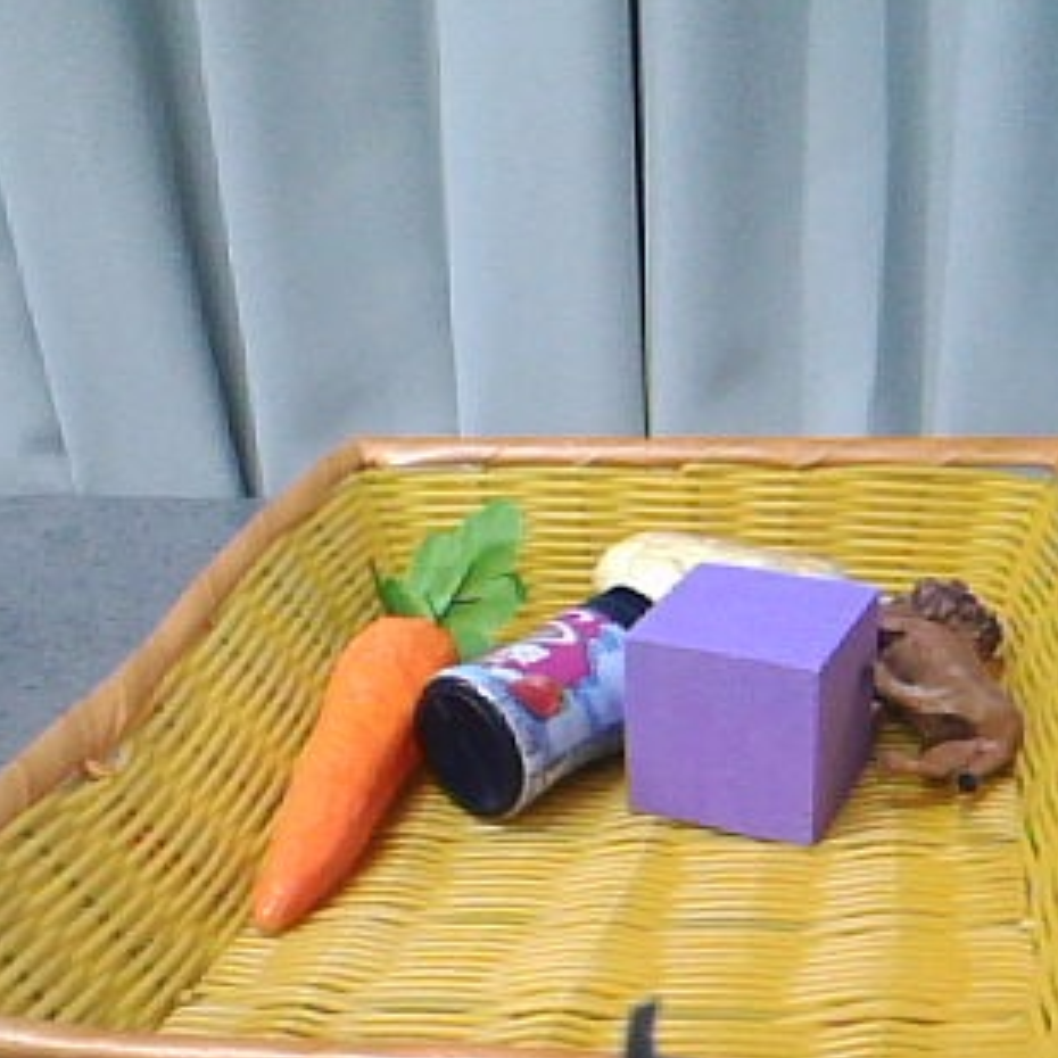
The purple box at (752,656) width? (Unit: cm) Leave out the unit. 7.6
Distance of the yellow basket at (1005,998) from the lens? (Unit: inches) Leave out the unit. 16.5
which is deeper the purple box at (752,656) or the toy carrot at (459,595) toy carrot
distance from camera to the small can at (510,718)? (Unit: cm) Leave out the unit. 49.0
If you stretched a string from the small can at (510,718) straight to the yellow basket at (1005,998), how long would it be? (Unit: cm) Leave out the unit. 16.1
